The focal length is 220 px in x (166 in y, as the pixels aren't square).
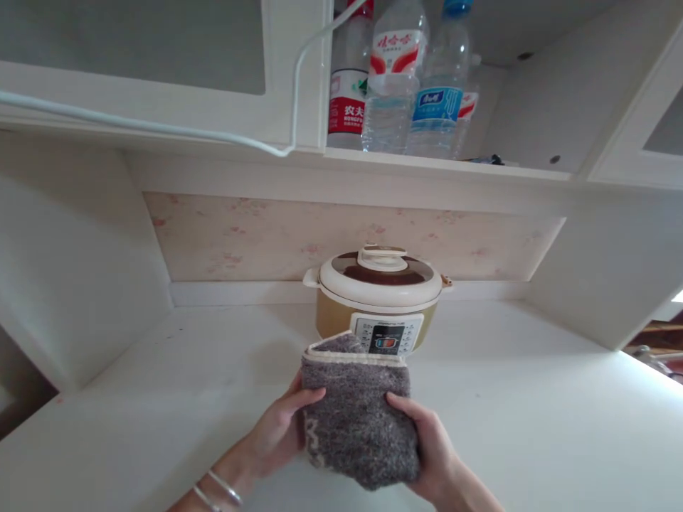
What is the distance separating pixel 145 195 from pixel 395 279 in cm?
60.7

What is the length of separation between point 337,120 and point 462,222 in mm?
532

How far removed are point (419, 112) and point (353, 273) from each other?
34.1cm

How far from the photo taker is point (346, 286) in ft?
1.315

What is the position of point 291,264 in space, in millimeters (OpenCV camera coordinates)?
(-150, 35, 677)

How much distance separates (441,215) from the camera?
0.641 m

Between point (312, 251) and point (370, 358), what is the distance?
16.19 inches

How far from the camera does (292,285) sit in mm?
746

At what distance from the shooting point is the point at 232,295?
712mm

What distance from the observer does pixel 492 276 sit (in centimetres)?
79.3

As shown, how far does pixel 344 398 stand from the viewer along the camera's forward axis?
29.5cm

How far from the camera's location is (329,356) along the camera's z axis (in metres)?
0.316

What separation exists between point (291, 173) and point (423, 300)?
0.422 m

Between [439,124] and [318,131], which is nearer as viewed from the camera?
[318,131]

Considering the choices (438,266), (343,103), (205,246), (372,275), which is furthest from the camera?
(438,266)

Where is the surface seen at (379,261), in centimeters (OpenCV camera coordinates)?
(8.4, 1.7, 47.1)

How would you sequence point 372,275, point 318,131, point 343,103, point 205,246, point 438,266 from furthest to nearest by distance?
point 438,266
point 205,246
point 372,275
point 343,103
point 318,131

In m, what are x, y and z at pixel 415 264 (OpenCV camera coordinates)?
(0.168, 0.026, 0.487)

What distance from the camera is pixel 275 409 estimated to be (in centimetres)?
28.3

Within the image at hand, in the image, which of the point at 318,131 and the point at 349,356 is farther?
the point at 349,356

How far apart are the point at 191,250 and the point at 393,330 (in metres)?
0.587

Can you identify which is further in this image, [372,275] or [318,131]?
[372,275]

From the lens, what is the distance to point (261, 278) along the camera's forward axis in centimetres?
70.7
